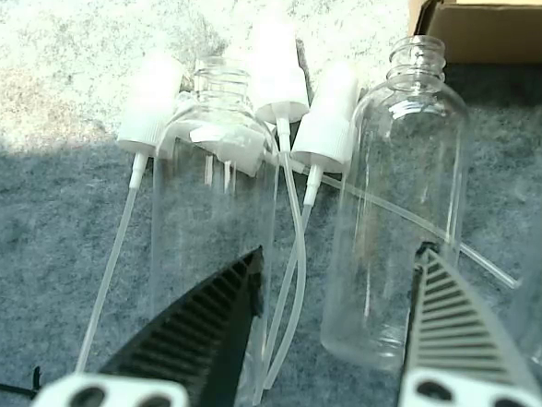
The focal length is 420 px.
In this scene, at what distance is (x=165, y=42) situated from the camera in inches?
7.77

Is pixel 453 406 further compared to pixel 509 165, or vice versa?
pixel 509 165

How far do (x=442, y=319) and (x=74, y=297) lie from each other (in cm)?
15.8

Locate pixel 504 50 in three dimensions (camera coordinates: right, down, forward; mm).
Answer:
(88, -58, 157)

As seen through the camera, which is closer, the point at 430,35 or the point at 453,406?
the point at 453,406

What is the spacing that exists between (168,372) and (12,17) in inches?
8.57

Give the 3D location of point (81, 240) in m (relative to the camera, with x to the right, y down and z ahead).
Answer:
(-0.086, 0.017, 0.190)

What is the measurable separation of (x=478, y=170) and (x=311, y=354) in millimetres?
98

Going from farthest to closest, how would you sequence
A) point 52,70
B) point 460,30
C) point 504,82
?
1. point 52,70
2. point 504,82
3. point 460,30

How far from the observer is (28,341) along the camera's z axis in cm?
18.8

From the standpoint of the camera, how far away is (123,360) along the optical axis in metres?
0.085

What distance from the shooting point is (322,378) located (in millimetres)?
163

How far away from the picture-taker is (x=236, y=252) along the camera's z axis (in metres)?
0.177

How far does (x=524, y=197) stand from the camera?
0.160 metres

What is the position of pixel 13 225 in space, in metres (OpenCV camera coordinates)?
(-0.121, 0.010, 0.198)

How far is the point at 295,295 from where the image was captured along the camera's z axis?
16.9cm

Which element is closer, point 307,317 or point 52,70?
point 307,317

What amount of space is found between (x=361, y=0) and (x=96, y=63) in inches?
5.03

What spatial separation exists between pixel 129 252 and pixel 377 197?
11.0cm

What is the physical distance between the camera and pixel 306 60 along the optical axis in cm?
18.4

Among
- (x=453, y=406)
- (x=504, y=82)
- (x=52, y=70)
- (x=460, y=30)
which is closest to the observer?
(x=453, y=406)

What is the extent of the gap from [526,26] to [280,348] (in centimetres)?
14.6

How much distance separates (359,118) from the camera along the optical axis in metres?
0.174
